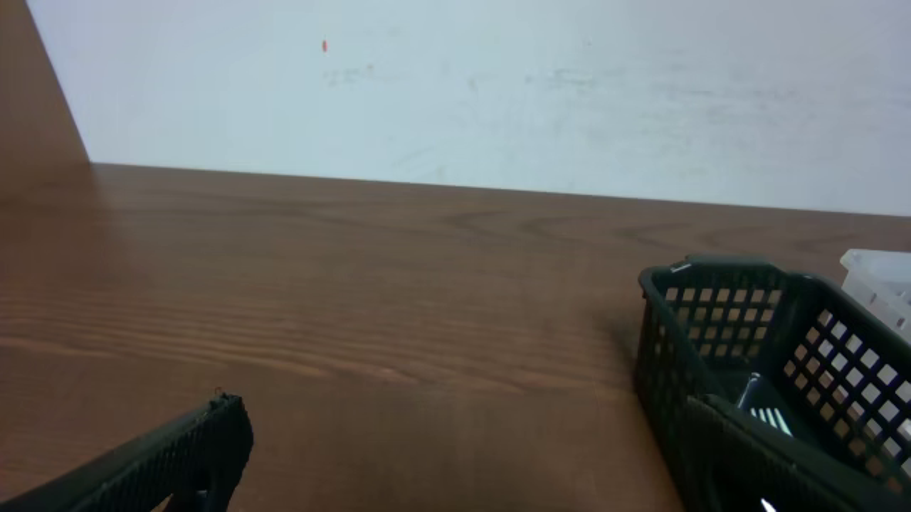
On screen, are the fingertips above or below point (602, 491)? above
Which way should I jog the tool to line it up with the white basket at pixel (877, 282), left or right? right
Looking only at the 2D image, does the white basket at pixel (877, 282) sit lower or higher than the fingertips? higher
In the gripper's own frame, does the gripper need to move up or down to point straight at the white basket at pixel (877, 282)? down
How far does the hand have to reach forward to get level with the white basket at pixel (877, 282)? 189 mm
